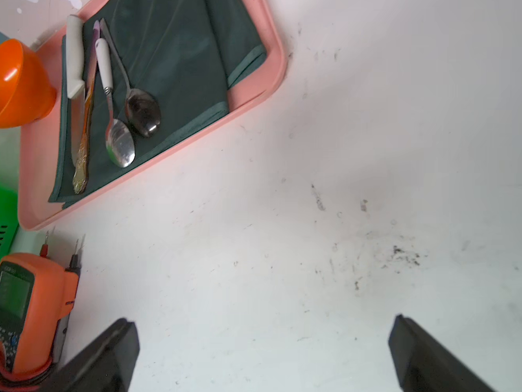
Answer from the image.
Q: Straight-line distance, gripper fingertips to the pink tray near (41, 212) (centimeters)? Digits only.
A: 37.3
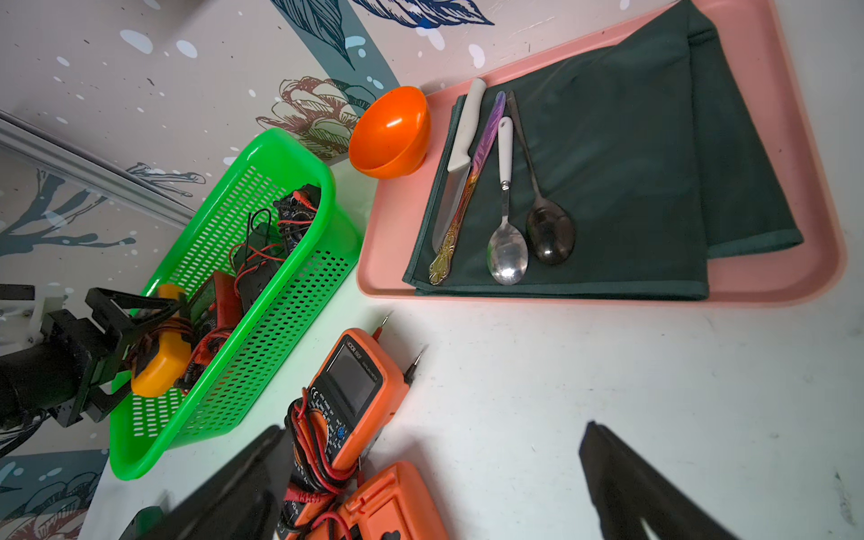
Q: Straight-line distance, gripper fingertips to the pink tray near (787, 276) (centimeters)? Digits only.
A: 24.2
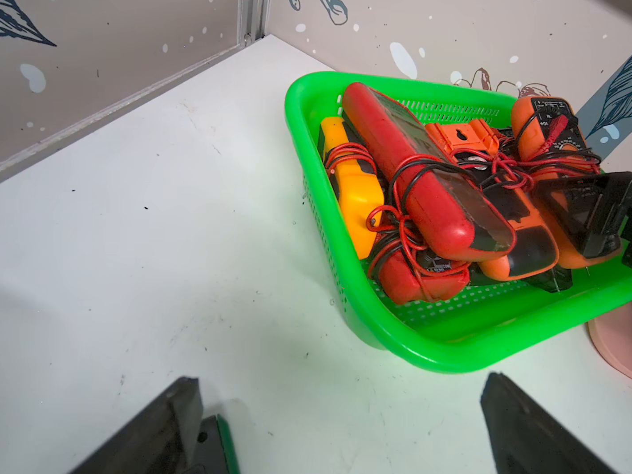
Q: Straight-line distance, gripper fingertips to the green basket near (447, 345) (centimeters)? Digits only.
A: 9.3
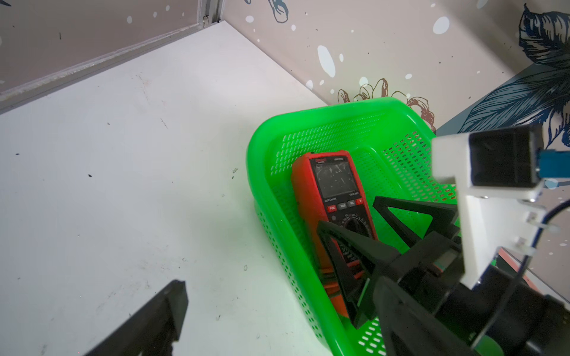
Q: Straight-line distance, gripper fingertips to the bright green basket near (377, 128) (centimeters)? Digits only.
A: 35.5
